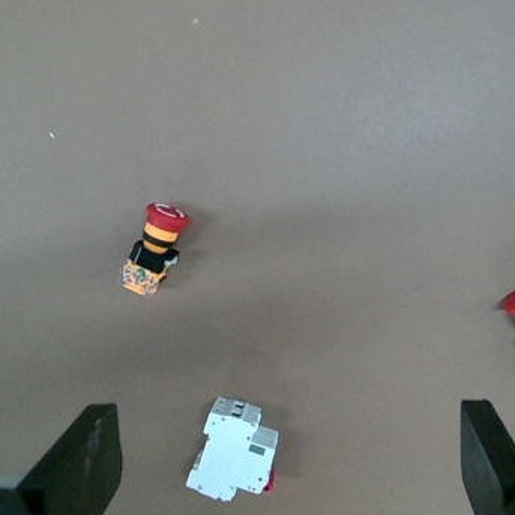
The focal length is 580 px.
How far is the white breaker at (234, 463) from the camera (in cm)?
49.2
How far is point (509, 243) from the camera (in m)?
0.526
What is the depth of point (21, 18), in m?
0.521
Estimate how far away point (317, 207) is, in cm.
52.7
